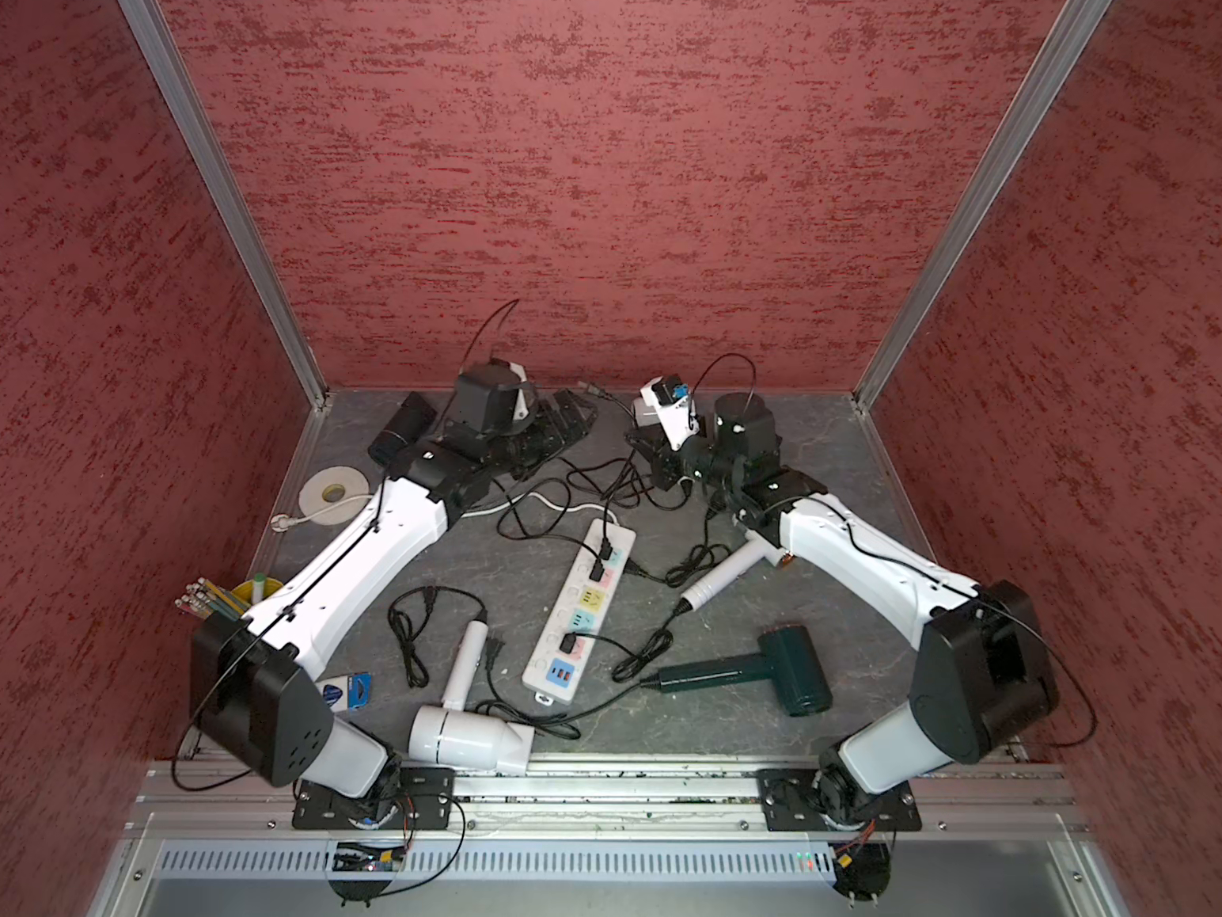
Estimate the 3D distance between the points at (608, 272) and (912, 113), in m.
0.503
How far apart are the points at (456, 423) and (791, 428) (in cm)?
82.8
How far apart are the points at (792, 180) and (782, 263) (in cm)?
14.8
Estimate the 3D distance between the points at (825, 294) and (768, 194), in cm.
25.1
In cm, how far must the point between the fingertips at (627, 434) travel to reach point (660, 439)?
9.0
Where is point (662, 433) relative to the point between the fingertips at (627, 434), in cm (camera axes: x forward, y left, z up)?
-9.3, -3.5, -0.1
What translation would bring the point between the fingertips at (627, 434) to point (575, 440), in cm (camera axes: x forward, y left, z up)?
-14.6, 7.7, -1.1
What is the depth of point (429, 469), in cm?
55.4
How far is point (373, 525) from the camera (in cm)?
50.3
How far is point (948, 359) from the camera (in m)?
1.012
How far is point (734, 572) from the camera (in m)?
0.941
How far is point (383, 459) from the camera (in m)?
1.074
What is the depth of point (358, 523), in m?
0.505
